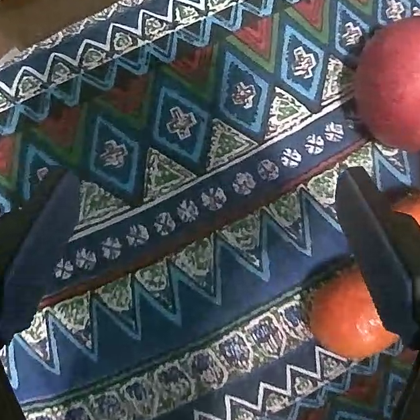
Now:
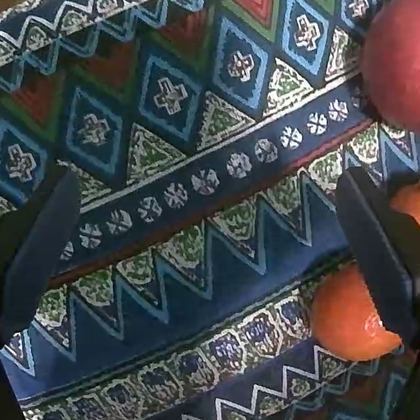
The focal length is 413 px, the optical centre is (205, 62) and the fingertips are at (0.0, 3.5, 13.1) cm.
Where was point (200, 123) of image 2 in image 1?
[208, 146]
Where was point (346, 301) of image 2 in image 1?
[345, 304]
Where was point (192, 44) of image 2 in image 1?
[199, 76]
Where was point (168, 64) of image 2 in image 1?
[178, 94]
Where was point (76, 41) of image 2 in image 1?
[96, 75]
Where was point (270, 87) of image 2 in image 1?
[270, 113]
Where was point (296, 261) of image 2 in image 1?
[298, 269]
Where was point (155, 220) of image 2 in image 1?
[169, 233]
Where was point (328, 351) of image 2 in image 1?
[328, 352]
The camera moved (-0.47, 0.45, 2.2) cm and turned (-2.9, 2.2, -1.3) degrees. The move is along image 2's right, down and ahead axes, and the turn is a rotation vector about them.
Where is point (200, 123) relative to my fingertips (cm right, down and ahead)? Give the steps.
In image 1: (208, 146)
Lens distortion: small
Corrected for the turn = (208, 146) rotated by (2.9, -2.2, 1.3) degrees = (191, 124)
Parallax in x = 191 - 200 = -9 px, too small to triangulate
Depth ≈ 17.9 cm
Right of the camera = (x - centre x) * depth / focal length = (200 - 205) * 17.9 / 413 = -0.2 cm
Down from the camera = (y - centre y) * depth / focal length = (123 - 62) * 17.9 / 413 = 2.6 cm
From the fingertips = (right, down, depth) - fingertips = (-0.2, 2.6, 17.9) - (0.0, 3.5, 13.1) = (-0.2, -0.9, 4.8) cm
Would closing now pinch that exact spot? no
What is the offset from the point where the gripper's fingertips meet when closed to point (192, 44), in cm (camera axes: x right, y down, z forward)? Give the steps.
In image 1: (199, 76)
Lens distortion: small
Corrected for the turn = (199, 76) rotated by (2.9, -2.2, 1.3) degrees = (183, 55)
Parallax in y = 55 - 44 = 11 px
Pixels from centre = 55 - 62 = -7 px
Depth = (focal length * move down - pixels from centre * move ahead) / parallax = (413 * 0.45 - (-7) * 2.2) / 11 = (185.85 - (-15.4)) / 11 = 201.25 / 11 = 18.3 cm
Right of the camera = (x - centre x) * depth / focal length = (192 - 205) * 18.3 / 413 = -0.6 cm
Down from the camera = (y - centre y) * depth / focal length = (44 - 62) * 18.3 / 413 = -0.8 cm
From the fingertips = (right, down, depth) - fingertips = (-0.6, -0.8, 18.3) - (0.0, 3.5, 13.1) = (-0.6, -4.3, 5.2) cm
Would closing now pinch that exact spot? no
